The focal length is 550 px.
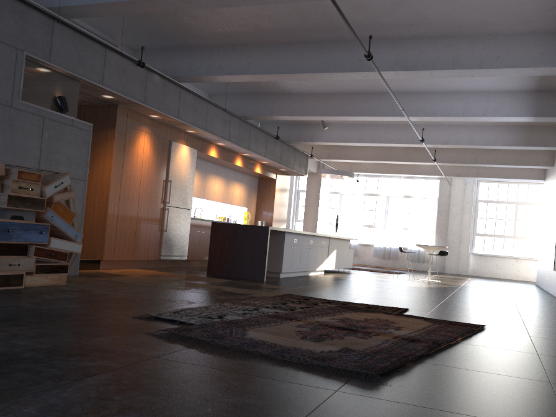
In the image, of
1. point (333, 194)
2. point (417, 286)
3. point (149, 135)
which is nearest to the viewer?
point (149, 135)

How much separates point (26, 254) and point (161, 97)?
4.20 m

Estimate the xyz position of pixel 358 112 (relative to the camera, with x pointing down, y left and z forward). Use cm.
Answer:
(-202, -169, 1159)

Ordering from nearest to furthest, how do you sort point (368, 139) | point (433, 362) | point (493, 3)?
1. point (433, 362)
2. point (493, 3)
3. point (368, 139)

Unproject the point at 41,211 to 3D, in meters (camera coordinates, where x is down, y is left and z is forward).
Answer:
(0.04, 2.65, 6.24)

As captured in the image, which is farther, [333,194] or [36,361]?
[333,194]

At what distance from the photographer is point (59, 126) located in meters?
7.32

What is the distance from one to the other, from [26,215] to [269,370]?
13.2ft

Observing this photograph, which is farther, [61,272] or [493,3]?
[493,3]

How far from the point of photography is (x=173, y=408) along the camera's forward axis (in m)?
2.31

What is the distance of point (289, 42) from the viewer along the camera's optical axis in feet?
29.8

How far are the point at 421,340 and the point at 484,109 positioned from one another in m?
7.51

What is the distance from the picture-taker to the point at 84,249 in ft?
30.0

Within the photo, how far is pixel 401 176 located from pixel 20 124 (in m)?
17.7

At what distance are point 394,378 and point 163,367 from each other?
4.36 ft

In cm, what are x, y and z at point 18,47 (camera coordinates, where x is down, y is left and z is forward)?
(-190, 307, 667)

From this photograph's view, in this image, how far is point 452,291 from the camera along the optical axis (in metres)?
11.2

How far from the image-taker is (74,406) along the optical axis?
2.24 meters

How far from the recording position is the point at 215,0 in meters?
6.55

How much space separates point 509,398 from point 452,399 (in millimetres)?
366

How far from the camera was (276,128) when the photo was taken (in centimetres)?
1545

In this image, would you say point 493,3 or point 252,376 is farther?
point 493,3

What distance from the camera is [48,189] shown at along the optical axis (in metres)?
6.17
